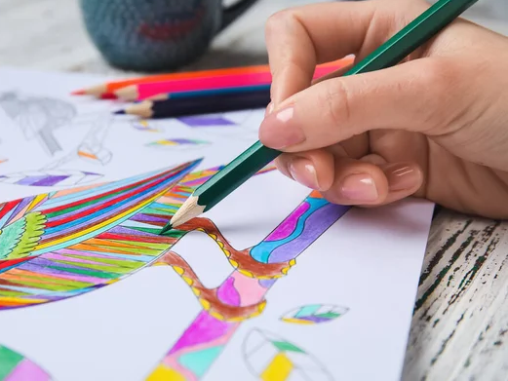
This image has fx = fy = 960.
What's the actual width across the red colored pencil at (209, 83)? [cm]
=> Just about 0.6 centimetres.
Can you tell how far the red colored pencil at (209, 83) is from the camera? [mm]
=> It's 520 millimetres away.
